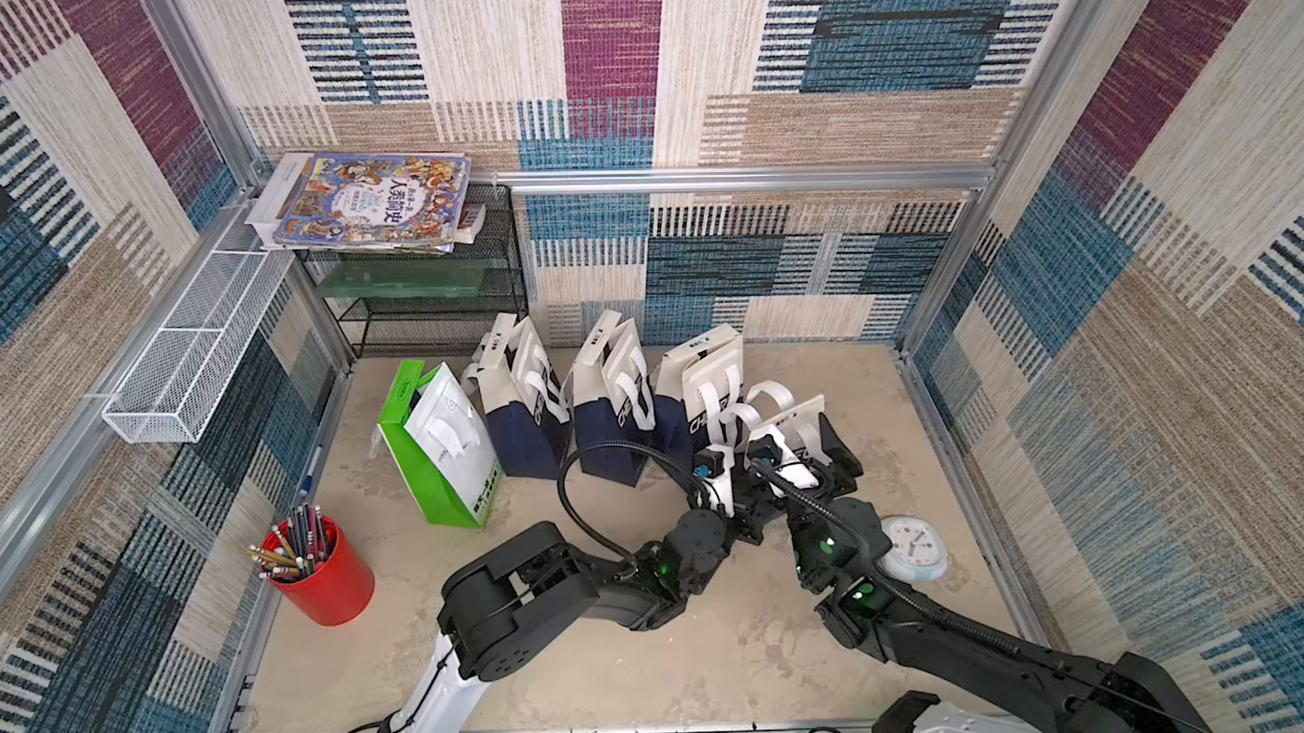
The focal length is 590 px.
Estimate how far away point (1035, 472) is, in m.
0.92
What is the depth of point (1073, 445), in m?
0.84
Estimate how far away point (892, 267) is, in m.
1.14
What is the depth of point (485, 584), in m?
0.54
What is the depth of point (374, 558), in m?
0.96
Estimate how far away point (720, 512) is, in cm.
71.9
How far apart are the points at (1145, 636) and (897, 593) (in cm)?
42.8
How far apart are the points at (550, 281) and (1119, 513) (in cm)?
94.4
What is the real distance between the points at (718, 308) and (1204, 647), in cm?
84.7
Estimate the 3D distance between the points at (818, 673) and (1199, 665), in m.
0.42
